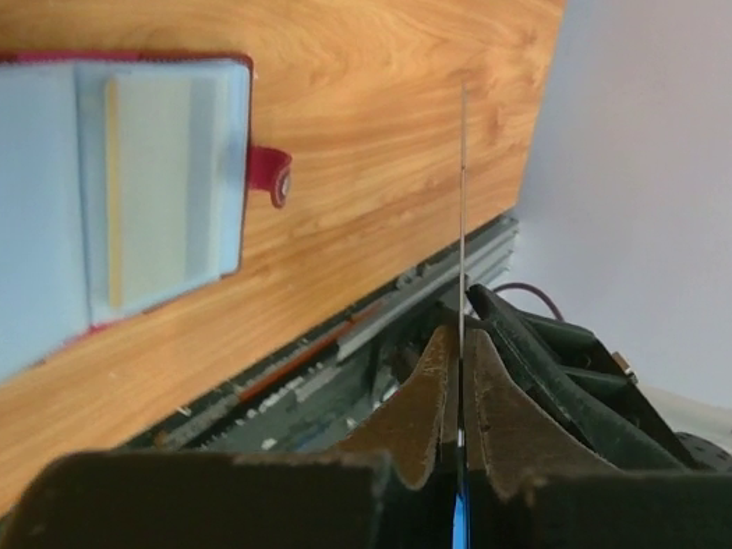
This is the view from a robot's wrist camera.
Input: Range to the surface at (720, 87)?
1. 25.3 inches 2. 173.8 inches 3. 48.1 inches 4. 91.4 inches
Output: 1
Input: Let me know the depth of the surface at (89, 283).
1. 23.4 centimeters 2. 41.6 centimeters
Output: 1
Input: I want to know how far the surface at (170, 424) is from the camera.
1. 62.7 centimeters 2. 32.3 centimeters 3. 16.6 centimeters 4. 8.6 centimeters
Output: 2
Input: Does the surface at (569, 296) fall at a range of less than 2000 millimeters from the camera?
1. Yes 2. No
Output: 1
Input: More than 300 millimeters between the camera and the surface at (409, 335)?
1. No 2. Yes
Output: 2
